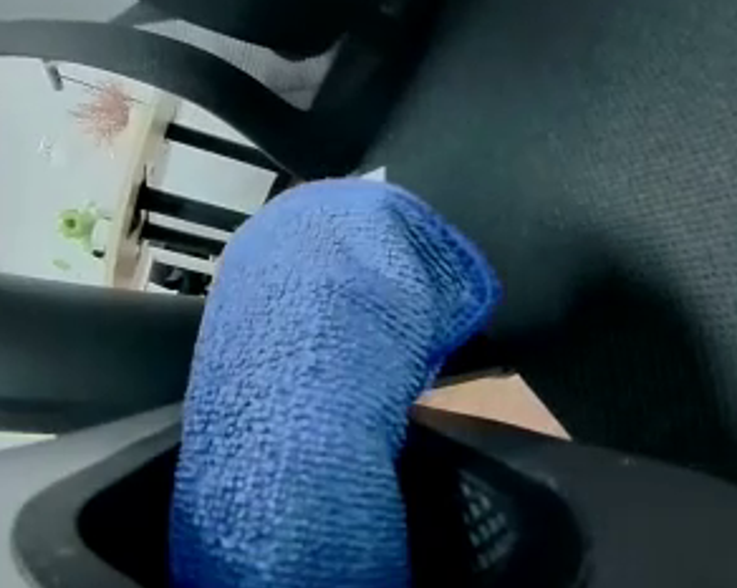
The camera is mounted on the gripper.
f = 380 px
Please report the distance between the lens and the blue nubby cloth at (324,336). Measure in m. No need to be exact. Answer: 0.07 meters
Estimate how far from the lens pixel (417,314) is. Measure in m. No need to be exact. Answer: 0.09 meters
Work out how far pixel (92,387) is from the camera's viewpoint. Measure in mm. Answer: 86 millimeters
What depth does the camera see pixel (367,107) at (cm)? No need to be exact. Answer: 30 centimeters
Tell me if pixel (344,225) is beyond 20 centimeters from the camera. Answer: no
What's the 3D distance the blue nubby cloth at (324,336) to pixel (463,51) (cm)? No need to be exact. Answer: 25 centimeters
